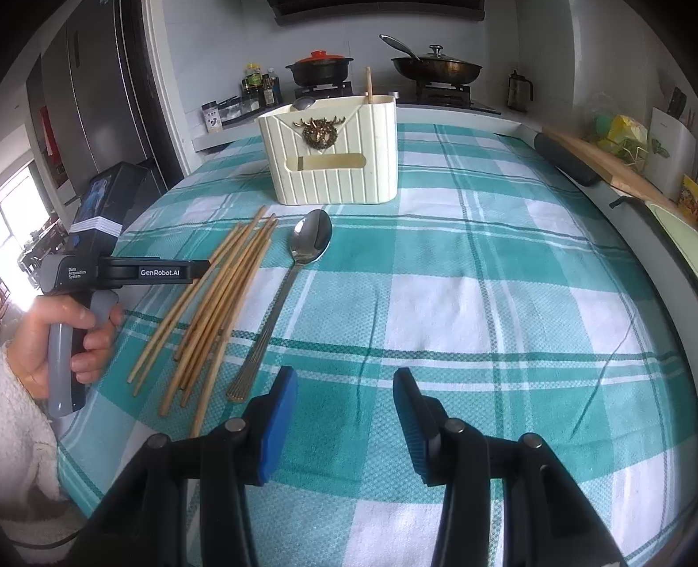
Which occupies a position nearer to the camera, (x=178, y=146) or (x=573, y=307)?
(x=573, y=307)

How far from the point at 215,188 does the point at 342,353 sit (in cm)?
42.3

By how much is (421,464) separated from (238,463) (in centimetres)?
5.5

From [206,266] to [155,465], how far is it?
0.240 meters

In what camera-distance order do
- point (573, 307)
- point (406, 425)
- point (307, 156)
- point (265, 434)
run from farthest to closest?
1. point (307, 156)
2. point (573, 307)
3. point (406, 425)
4. point (265, 434)

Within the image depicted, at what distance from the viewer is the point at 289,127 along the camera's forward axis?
266 mm

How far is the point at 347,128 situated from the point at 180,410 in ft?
0.993

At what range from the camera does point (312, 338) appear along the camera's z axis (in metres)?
0.191

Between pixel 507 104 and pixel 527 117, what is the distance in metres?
0.273

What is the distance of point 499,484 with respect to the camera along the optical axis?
0.104 metres

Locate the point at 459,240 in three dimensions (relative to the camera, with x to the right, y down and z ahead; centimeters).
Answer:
(11.2, -4.5, 25.9)

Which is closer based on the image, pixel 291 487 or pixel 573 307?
pixel 291 487

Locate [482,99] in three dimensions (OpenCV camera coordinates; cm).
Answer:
(61.2, -86.1, 92.8)

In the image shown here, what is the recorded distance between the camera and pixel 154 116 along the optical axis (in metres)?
0.601

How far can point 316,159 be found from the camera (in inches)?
11.51

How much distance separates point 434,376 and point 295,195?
0.272m

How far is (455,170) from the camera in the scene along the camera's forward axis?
394 millimetres

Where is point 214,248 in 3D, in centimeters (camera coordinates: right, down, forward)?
(-16.0, -4.4, 29.4)

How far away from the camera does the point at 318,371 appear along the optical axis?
0.561 feet

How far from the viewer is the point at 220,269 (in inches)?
10.11

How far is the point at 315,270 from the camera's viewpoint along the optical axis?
0.244 meters

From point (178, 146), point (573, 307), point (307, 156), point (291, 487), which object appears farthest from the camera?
point (178, 146)

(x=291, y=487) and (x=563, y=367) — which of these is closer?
(x=291, y=487)
